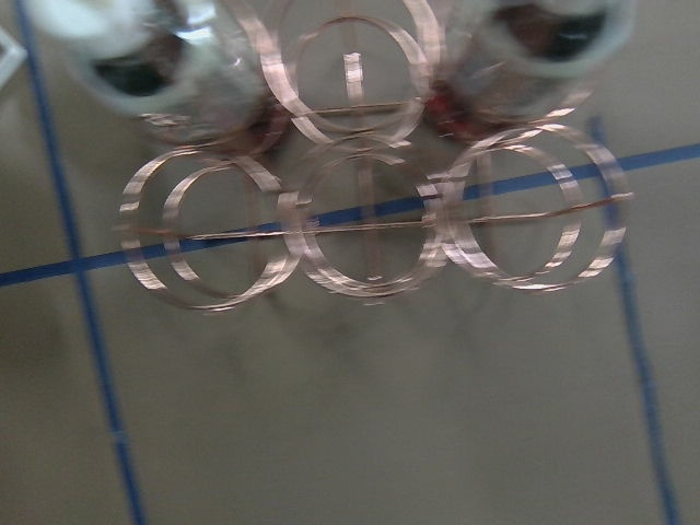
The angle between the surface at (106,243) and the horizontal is 0°.
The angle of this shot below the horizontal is 87°.
